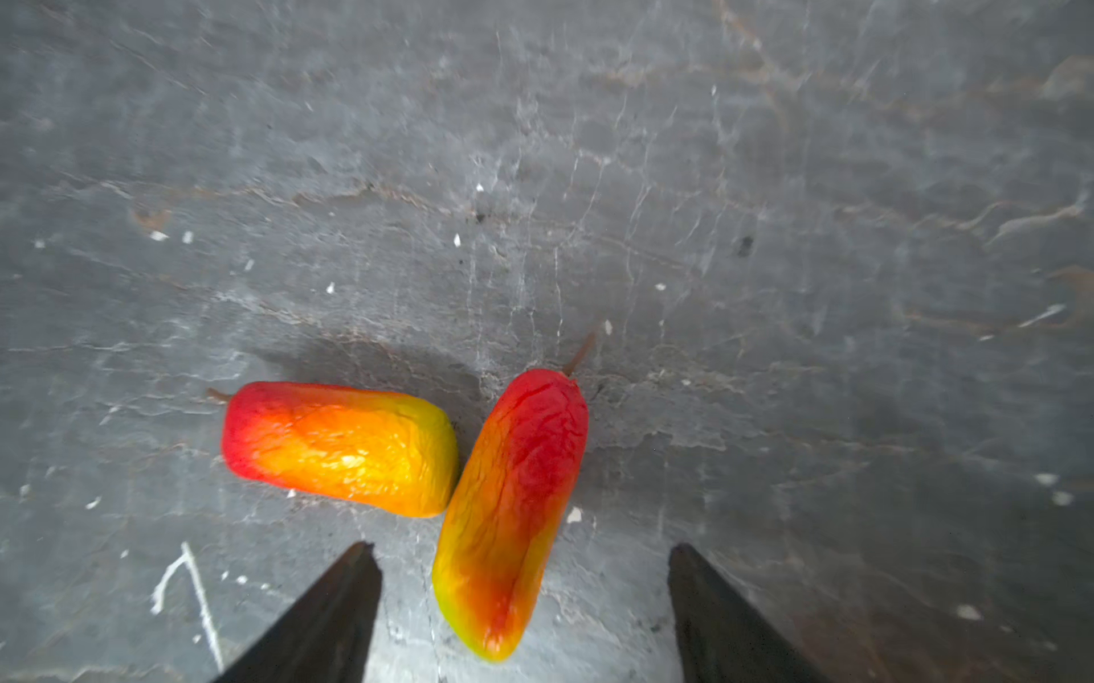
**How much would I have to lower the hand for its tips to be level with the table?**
2.0 inches

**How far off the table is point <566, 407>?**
1.2 inches

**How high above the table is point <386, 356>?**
0.0 inches

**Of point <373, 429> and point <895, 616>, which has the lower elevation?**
point <895, 616>

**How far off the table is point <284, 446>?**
1.2 inches

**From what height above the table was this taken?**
6.0 inches

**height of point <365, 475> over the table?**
1.1 inches

